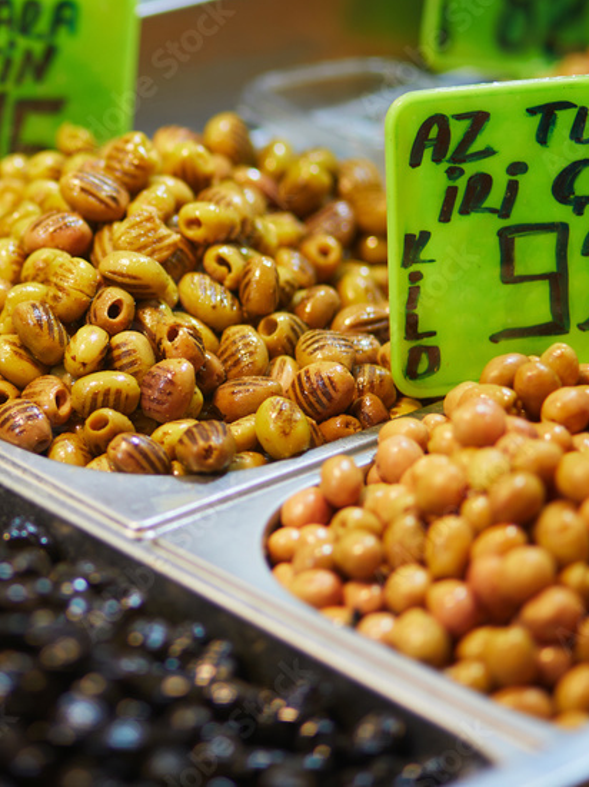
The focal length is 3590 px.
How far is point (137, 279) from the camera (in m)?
1.330
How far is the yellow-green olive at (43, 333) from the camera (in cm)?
132.2
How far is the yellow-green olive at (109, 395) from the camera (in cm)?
131.0
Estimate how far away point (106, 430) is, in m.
1.306
